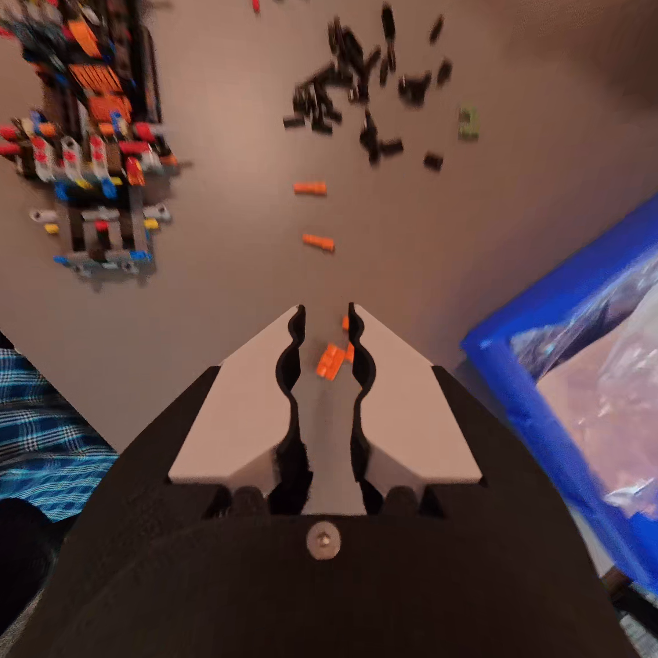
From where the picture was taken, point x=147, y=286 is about 220 mm away.
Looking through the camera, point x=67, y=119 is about 187 mm away.
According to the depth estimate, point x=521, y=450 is 68 mm from the camera.
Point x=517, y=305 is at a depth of 208 mm.
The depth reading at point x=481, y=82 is 243 mm.
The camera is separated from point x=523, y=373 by 186 mm.
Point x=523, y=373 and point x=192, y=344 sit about 228 mm from each other.
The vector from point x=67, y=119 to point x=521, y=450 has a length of 287 mm.
